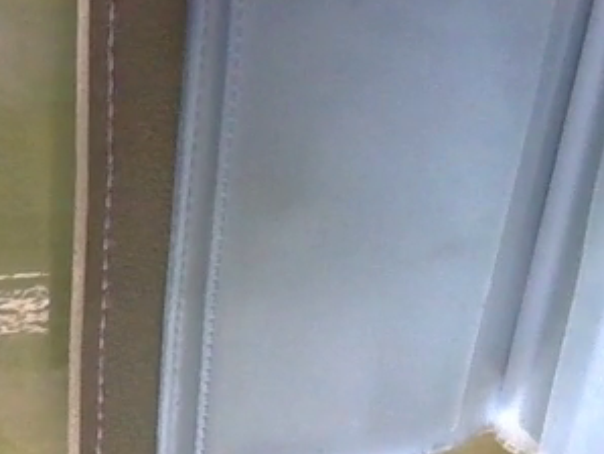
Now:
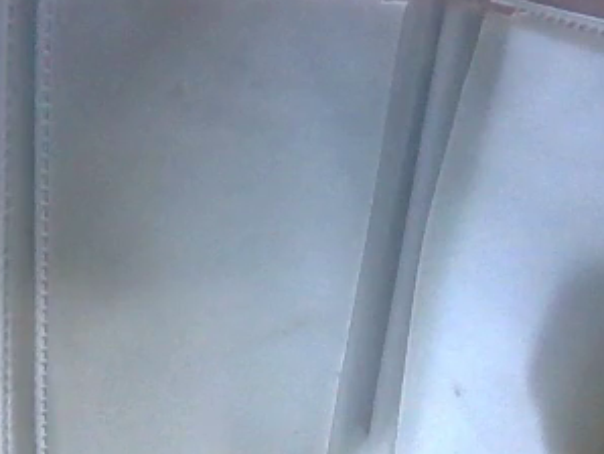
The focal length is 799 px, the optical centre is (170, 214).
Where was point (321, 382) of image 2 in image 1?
[466, 311]
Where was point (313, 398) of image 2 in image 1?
[457, 327]
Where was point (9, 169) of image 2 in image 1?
[203, 66]
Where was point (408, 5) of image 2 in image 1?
out of view
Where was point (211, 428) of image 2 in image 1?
[362, 350]
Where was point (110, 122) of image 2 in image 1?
[297, 26]
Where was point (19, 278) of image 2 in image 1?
[202, 178]
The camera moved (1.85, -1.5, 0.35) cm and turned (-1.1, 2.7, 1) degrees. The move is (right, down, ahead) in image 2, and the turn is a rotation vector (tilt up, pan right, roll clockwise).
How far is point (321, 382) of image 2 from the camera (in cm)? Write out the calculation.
Same point in image 1: (466, 311)
Lens distortion: small
With the camera's turn undone = (466, 311) rotated by (1.1, -2.7, -1) degrees = (425, 289)
Disparity in x = 425 - 321 = 104 px
Pixels from centre = 425 - 170 = 255 px
Depth = (focal length * move right - pixels from centre * move ahead) / disparity = (799 * 1.85 - 255 * 0.35) / 104 = (1478.15 - 89.25) / 104 = 1388.9 / 104 = 13.4 cm
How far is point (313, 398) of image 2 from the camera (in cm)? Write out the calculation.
Same point in image 1: (457, 327)
Lens distortion: small
With the camera's turn undone = (457, 327) rotated by (1.1, -2.7, -1) degrees = (416, 305)
Disparity in x = 416 - 313 = 103 px
Pixels from centre = 416 - 170 = 246 px
Depth = (focal length * move right - pixels from centre * move ahead) / disparity = (799 * 1.85 - 246 * 0.35) / 103 = (1478.15 - 86.1) / 103 = 1392.05 / 103 = 13.5 cm
